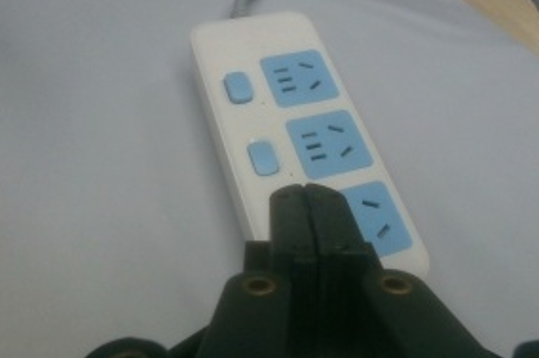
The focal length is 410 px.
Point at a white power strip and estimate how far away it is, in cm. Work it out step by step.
Position in the image: (285, 124)
Edge pixels: (231, 191), (364, 125)
Apparent size = √((364 - 231)² + (191 - 125)²) = 148 px
Actual size ≈ 7.5 cm
Depth = focal length · actual size / apparent size = 410 · 7.5 / 148 = 20.8 cm
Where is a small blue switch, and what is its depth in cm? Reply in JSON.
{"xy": [260, 148], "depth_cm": 19.3}
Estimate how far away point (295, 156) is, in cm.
19.3
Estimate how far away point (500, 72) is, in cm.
27.6
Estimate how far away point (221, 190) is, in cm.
21.5
